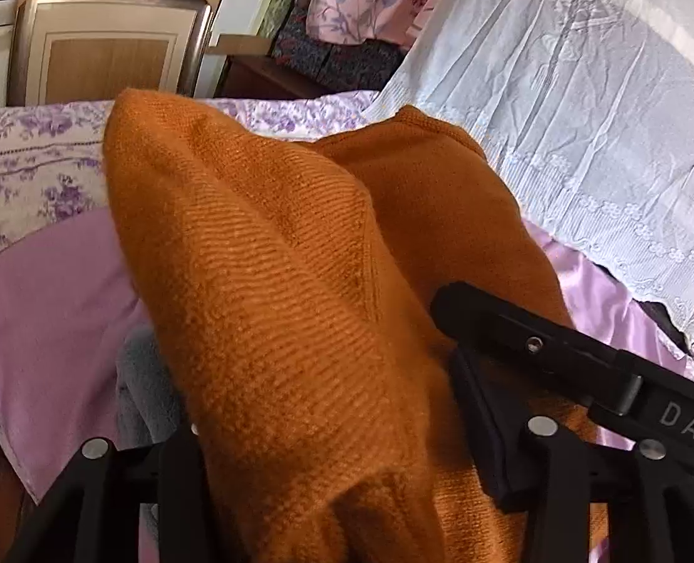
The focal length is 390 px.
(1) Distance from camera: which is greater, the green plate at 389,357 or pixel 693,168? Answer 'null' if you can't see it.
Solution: null
(2) At which pixel can you see an orange knit garment, and how far away, in centimetres? Answer 'null' if you can't see it.
Solution: 282,299, 8.1 centimeters
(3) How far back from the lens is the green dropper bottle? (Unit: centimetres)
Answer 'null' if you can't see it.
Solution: null
(4) Is the grey-blue cloth less than 10 centimeters from the camera? Write 1 for yes and 0 for no. Answer 'null' if you can't see it.
Solution: 0
(5) What's the depth to pixel 617,68? (Unit: centimetres)
Solution: Approximately 61.5 centimeters.
